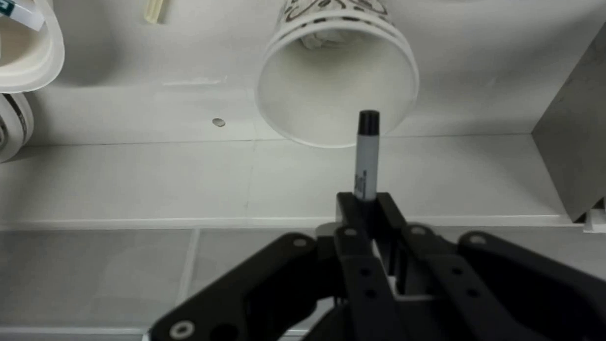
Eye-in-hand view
camera to pixel (464, 208) longer than camera to the point at (336, 89)?
yes
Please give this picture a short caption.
A robot gripper holds a marker near a patterned white cup.
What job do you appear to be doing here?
I seem to be putting a marker into a cup.
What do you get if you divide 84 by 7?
12
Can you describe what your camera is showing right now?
My black gripper is holding a gray and black marker in front of a white surface, where a white cup with a dark pattern lies with its open end facing me and part of another white container shows at the left.
Determine whether pixel (378, 324) or the point at (367, 160) is closer to the camera. Tell me briefly.
Pixel (378, 324), I think.
